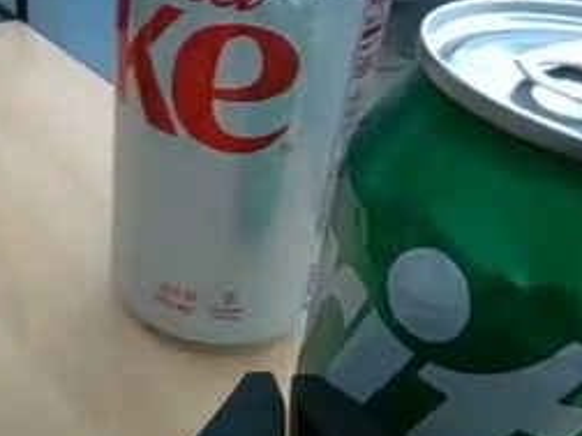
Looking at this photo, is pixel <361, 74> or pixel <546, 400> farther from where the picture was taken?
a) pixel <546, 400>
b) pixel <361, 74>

b

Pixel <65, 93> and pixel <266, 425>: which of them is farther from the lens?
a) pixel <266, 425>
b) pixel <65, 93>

b

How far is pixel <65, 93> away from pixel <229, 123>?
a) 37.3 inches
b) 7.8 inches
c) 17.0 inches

b

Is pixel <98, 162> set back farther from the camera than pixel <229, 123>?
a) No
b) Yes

b

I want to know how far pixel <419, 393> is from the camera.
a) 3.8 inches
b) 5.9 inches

a

